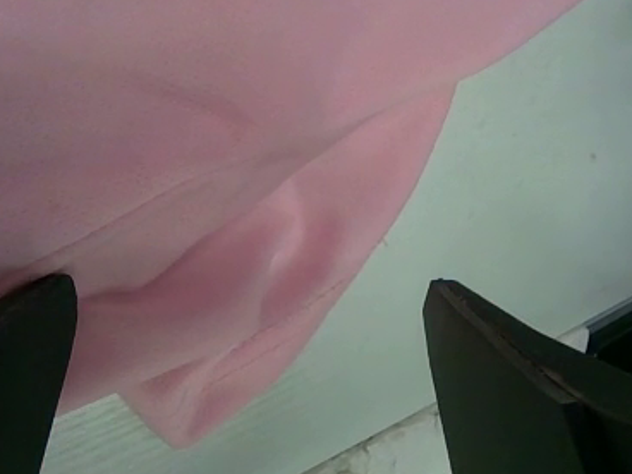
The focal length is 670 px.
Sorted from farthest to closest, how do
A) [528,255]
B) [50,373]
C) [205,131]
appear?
[528,255]
[205,131]
[50,373]

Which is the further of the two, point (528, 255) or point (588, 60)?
point (528, 255)

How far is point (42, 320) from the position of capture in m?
0.127

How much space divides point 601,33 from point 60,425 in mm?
242

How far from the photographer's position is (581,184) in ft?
0.986

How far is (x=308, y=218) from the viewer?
0.633ft

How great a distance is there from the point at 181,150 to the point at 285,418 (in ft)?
0.354

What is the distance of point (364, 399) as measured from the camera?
0.812 ft

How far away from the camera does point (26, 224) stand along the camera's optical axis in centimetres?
13.3

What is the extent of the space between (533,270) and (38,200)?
0.225 meters

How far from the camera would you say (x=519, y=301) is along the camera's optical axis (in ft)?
0.985

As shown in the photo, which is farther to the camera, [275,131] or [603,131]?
[603,131]

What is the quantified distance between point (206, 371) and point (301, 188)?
5.7 cm

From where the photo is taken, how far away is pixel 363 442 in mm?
257

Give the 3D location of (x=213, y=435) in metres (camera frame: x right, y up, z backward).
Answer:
(-0.031, -0.059, -0.201)

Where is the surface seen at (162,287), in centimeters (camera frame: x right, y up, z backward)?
(-3.8, -1.2, -16.4)

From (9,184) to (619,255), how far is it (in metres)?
0.313

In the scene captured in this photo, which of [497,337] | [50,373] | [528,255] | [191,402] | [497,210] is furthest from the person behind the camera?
[528,255]

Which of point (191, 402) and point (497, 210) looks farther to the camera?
point (497, 210)

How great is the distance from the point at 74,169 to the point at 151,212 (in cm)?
2.1

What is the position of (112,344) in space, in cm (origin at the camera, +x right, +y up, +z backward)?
(-4.8, -2.5, -15.7)

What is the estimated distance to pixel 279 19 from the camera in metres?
0.157

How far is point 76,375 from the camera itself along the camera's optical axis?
0.505 ft
